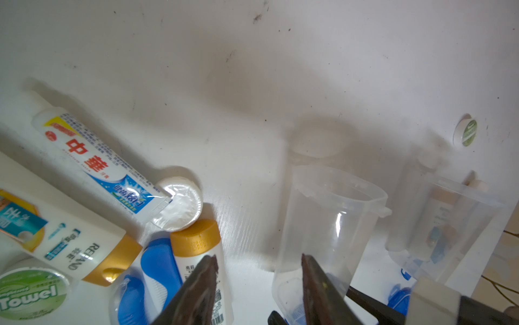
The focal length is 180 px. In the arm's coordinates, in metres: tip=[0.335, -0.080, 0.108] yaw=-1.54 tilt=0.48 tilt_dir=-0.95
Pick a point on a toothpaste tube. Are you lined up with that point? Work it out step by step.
Toothpaste tube: at (119, 179)
Where the gripper would land: (220, 196)
Gap right in the picture ≈ -0.075 m
Gap up in the picture ≈ 0.029 m
Picture right, in the arm's axes = (cos(yaw), sin(yaw)) = (cos(-1.54), sin(-1.54)) = (0.031, -1.000)
Picture up, in the arm's axes = (-sin(yaw), cos(yaw)) = (1.000, 0.031)
Move = gap right * picture right + gap up * picture up = -0.075 * (0.031, -1.000) + 0.029 * (1.000, 0.031) = (0.027, 0.076) m
Goal = tip + move = (0.335, -0.080) + (0.027, 0.076) = (0.362, -0.004) m
Length of the move = sqrt(0.027^2 + 0.076^2) = 0.081 m
Lined up (within 0.02 m)? 0.081 >= 0.02, so no
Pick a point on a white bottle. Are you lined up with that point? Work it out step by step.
White bottle: at (73, 239)
Where the gripper would land: (220, 196)
Gap right in the picture ≈ -0.107 m
Gap up in the picture ≈ -0.007 m
Picture right, in the arm's axes = (cos(yaw), sin(yaw)) = (cos(-1.54), sin(-1.54)) = (0.031, -1.000)
Picture up, in the arm's axes = (-sin(yaw), cos(yaw)) = (1.000, 0.031)
Move = gap right * picture right + gap up * picture up = -0.107 * (0.031, -1.000) + (-0.007) * (1.000, 0.031) = (-0.010, 0.107) m
Goal = tip + move = (0.335, -0.080) + (-0.010, 0.107) = (0.325, 0.027) m
Length of the move = sqrt((-0.010)^2 + 0.107^2) = 0.107 m
Lined up (within 0.02 m)? 0.107 >= 0.02, so no
